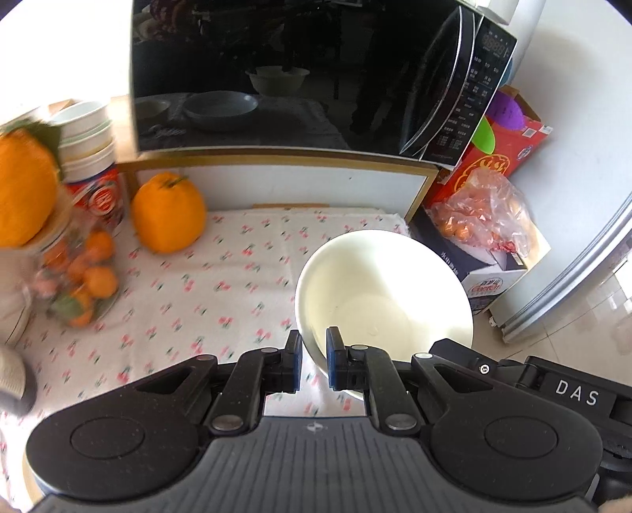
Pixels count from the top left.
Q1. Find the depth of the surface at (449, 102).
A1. Maybe 0.301 meters.

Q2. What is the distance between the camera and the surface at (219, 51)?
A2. 0.212 meters.

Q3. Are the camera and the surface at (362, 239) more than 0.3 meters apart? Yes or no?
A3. No

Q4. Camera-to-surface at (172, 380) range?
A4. The camera is 0.077 meters from the surface at (172, 380).

